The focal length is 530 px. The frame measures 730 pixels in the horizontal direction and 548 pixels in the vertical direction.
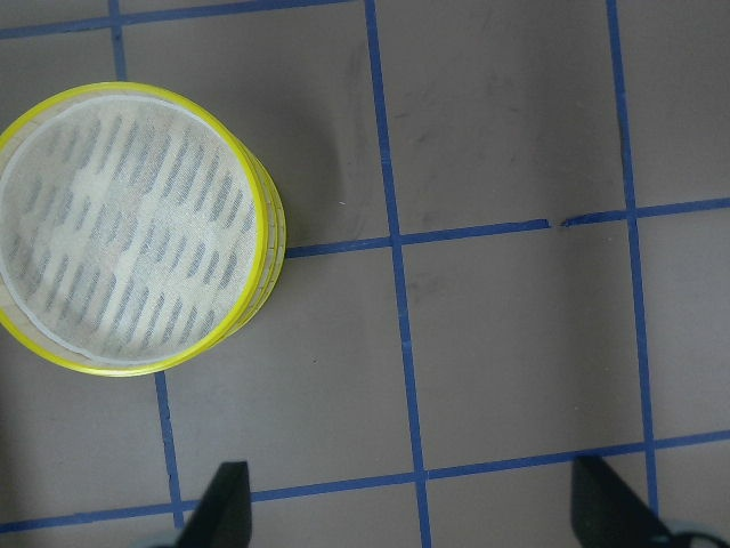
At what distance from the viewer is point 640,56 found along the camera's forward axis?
51.2 cm

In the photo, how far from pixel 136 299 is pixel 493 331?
1.077 feet

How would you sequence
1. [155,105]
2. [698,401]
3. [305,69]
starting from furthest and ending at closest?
[698,401] → [305,69] → [155,105]

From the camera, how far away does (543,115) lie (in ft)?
1.682

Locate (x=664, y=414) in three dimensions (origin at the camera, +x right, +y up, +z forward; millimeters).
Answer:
(299, -147, 536)

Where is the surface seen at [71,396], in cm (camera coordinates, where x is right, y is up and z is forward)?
(-29.3, -12.3, 51.2)

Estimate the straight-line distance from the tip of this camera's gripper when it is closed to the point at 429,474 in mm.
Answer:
401

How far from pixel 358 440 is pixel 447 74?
36.8 cm

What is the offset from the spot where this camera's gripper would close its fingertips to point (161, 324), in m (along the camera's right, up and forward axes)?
(-0.180, 0.016, 0.264)

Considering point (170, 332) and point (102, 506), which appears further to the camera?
point (102, 506)

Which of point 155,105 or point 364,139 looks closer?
point 155,105

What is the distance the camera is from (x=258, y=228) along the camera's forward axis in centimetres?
38.6

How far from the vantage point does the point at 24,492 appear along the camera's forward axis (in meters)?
0.516

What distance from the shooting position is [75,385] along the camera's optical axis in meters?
0.512

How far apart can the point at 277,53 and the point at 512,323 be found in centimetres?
34.7

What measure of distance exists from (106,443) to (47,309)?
0.566 ft

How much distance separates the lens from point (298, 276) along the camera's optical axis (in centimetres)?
51.3

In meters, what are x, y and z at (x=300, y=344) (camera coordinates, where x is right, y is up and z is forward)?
(-0.070, -0.072, 0.518)

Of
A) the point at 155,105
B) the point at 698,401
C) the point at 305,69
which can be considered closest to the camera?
the point at 155,105

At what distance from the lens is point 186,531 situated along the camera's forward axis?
0.111m

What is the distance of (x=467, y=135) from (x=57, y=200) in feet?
1.188

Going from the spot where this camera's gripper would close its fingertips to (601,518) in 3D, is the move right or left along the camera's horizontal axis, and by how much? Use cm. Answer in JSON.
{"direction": "right", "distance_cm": 4.4}

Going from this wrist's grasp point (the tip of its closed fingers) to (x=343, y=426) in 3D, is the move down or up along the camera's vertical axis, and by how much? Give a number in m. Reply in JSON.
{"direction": "down", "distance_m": 0.095}

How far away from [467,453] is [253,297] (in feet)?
0.914

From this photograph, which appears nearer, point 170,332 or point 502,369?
point 170,332

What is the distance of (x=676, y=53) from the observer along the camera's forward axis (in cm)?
51.4

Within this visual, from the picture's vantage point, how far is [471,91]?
50.9 cm
